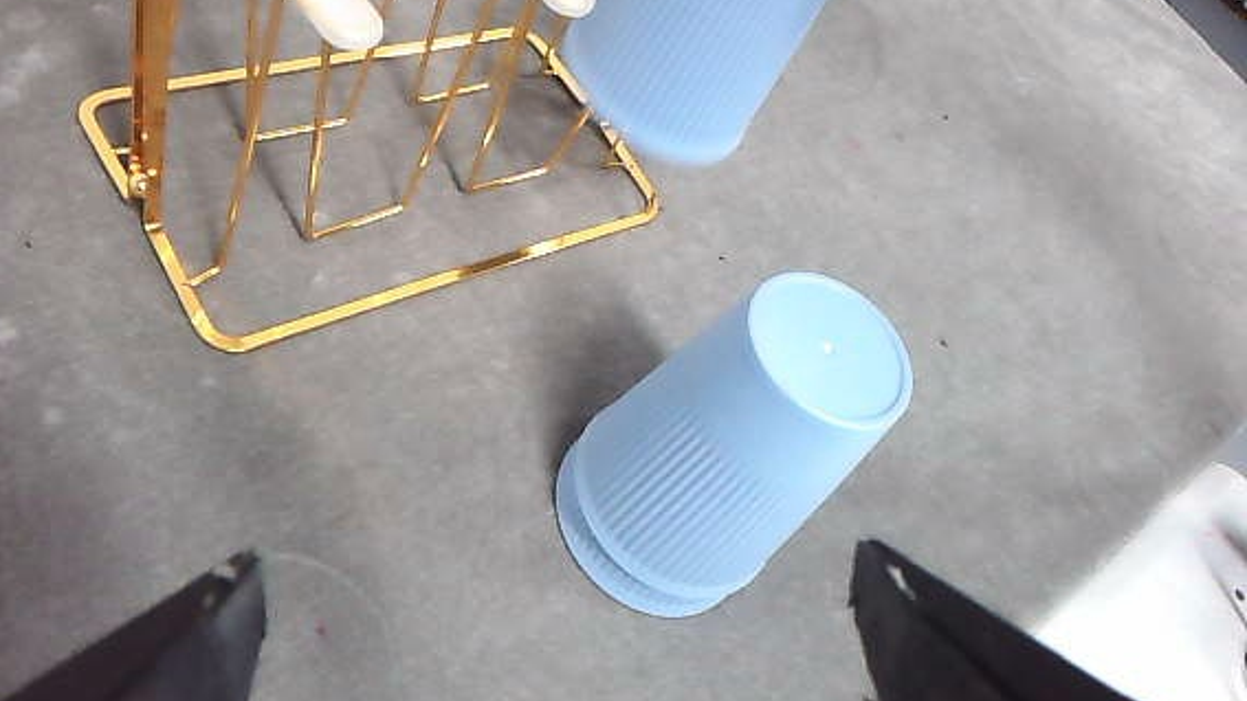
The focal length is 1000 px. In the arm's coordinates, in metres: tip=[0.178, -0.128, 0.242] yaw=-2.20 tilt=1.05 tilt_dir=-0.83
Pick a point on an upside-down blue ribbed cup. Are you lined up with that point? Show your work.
Upside-down blue ribbed cup: at (702, 5)
Going straight down, the gripper lands: below the image
Gap right in the image ≈ 0.044 m
Gap up in the image ≈ 0.164 m
Image right, in the arm's axes = (cos(yaw), sin(yaw)) = (cos(-2.20), sin(-2.20)) = (-0.589, -0.808)
Image up, in the arm's axes = (-sin(yaw), cos(yaw)) = (0.808, -0.589)
Move = gap right × image right + gap up × image up = 0.044 × (-0.589, -0.808) + 0.164 × (0.808, -0.589) = (0.107, -0.132) m
Goal = tip + move = (0.178, -0.128) + (0.107, -0.132) = (0.285, -0.260) m
Length of the move = √(0.107² + (-0.132)²) = 0.170 m
Lined up (within 0.02 m)? 0.170 ≥ 0.02, so no
